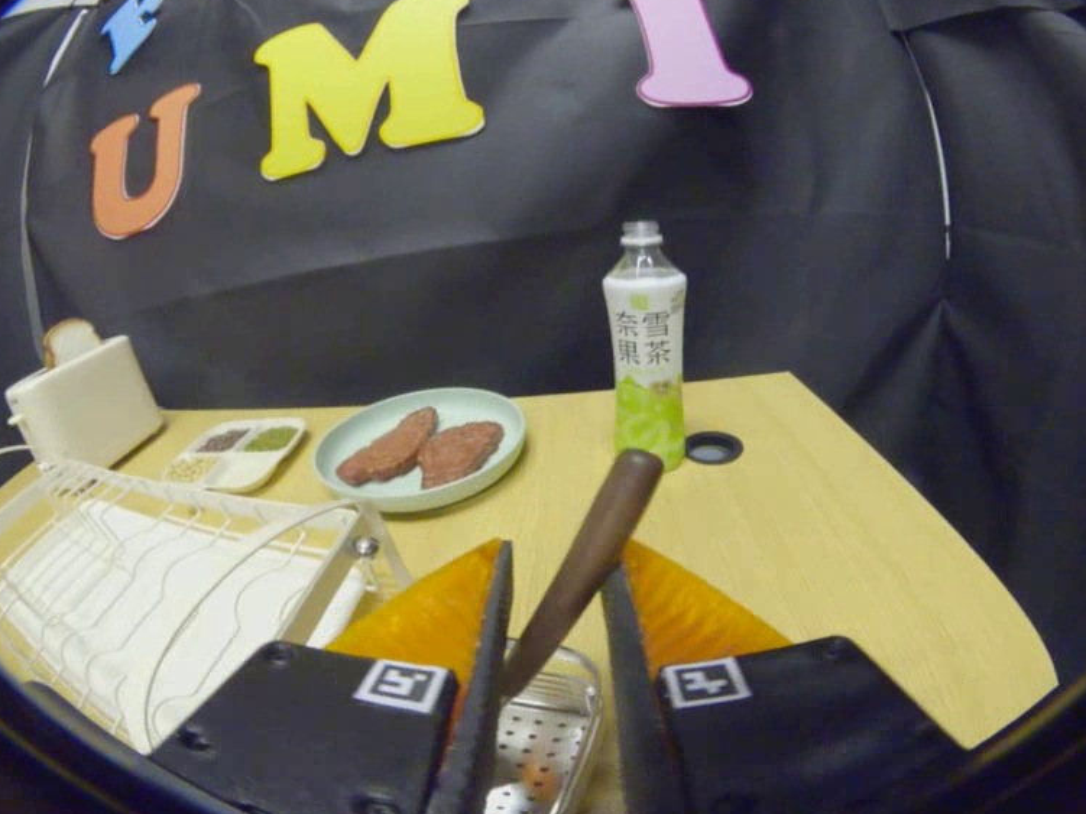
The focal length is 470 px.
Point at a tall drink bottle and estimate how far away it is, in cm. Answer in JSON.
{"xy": [647, 354], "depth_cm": 31.4}
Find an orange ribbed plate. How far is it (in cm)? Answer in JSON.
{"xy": [696, 618], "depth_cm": 9.2}
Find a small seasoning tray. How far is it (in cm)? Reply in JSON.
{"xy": [237, 451], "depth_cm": 41.9}
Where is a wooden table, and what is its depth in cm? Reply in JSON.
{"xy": [713, 447], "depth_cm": 36.5}
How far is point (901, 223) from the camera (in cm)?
54.4
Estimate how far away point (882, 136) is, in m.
0.50
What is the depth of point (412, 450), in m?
0.39
